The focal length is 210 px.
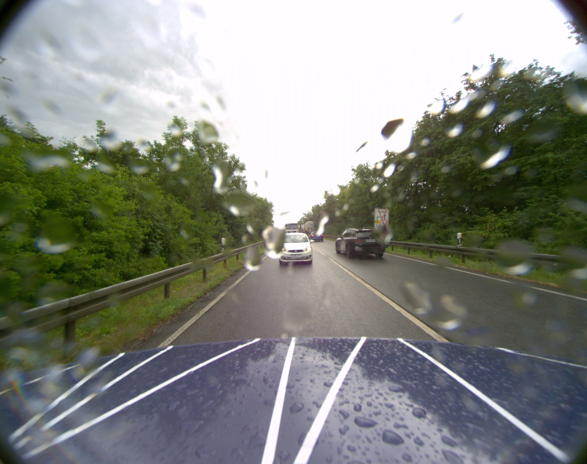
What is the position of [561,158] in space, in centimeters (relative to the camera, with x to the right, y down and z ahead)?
(1094, -308, 843)

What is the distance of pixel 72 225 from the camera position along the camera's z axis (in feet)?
15.0

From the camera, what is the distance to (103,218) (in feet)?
19.1

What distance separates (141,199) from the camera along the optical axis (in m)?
8.64

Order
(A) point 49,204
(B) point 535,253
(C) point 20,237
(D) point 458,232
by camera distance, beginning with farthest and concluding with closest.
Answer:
(D) point 458,232 → (B) point 535,253 → (A) point 49,204 → (C) point 20,237

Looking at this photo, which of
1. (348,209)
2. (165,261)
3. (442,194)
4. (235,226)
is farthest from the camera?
(348,209)

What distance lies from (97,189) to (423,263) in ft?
41.2

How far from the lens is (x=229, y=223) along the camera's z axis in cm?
2304

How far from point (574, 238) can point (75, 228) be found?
15.1m

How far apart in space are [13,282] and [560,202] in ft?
50.7

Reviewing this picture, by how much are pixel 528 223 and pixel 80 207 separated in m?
15.8

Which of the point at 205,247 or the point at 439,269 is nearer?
the point at 439,269

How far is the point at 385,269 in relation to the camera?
8477 millimetres

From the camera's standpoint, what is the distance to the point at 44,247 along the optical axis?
162 inches

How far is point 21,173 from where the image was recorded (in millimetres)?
4156

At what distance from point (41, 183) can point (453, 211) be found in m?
18.3

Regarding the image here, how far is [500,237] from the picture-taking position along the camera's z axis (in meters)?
8.55

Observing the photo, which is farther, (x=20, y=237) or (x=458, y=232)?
(x=458, y=232)

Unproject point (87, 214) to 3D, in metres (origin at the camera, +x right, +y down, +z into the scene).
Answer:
(-5.17, -0.48, 5.15)

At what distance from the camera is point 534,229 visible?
8528mm

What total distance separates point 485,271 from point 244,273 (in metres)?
9.18

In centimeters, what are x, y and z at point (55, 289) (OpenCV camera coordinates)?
(-451, 103, 389)

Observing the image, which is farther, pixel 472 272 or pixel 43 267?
pixel 472 272
